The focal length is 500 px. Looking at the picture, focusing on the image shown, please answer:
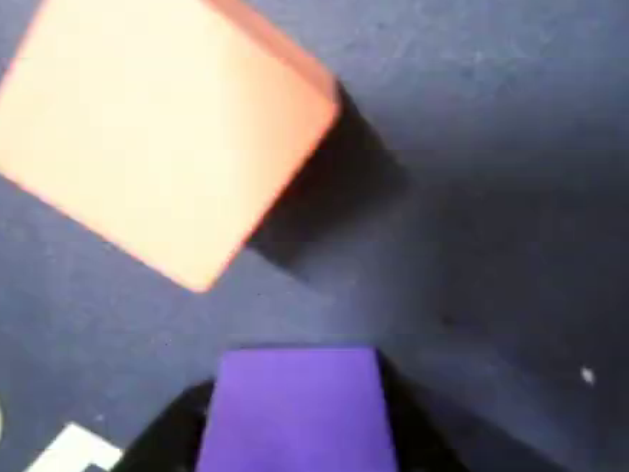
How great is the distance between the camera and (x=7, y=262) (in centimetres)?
7.6

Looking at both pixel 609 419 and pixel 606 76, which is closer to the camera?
pixel 606 76

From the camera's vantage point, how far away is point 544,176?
0.070 metres

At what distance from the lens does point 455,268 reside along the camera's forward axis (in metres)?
0.077

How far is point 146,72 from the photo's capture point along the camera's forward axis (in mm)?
42

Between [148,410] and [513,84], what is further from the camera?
[148,410]

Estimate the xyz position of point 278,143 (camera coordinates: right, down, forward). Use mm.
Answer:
(-3, -9, 45)

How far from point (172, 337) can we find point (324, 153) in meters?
0.040

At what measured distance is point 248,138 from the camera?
0.045m

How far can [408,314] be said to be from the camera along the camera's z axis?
0.080 meters

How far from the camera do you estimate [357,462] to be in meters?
0.067

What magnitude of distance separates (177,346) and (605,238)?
0.068m

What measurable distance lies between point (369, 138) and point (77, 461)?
0.265ft

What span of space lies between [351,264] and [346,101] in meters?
0.025

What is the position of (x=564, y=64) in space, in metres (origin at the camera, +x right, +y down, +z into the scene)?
(0.031, -0.022, 0.062)

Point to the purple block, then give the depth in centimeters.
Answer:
[298,433], 7.1 centimeters

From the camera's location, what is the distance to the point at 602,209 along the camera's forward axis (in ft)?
0.238
